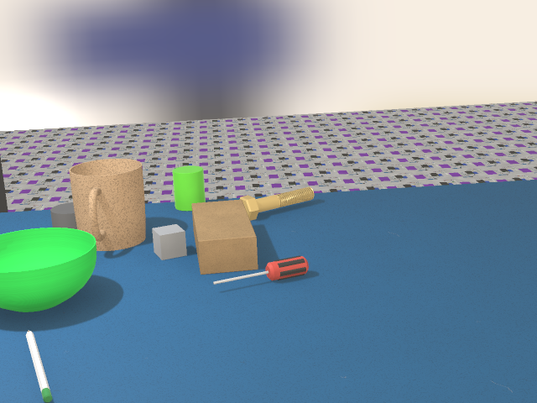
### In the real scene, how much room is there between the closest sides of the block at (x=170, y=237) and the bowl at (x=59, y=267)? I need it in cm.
9.7 centimetres

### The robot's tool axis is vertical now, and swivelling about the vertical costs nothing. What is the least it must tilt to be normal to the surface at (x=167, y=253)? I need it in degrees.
90°

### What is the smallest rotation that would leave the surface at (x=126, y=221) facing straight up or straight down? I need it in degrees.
87°

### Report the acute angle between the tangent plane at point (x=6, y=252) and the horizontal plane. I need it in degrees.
76°

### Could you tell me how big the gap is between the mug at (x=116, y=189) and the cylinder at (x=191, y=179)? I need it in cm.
9.8 centimetres

